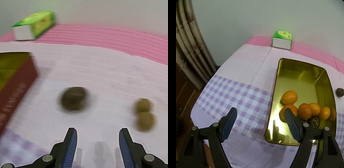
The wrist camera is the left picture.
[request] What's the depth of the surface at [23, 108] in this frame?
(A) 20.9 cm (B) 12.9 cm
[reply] (A)
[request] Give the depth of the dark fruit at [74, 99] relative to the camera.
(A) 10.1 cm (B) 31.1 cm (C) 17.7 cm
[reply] (C)
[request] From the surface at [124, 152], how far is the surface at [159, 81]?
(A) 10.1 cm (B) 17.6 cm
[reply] (B)
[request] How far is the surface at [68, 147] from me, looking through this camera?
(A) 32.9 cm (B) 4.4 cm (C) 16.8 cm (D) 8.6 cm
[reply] (D)
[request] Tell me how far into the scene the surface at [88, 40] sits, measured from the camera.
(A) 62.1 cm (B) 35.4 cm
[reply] (B)
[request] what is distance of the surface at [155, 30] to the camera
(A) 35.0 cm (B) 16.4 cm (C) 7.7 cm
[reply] (A)
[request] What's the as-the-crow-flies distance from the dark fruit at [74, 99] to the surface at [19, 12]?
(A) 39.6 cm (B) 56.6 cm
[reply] (B)
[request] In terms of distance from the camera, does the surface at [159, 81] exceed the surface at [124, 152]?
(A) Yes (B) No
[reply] (A)
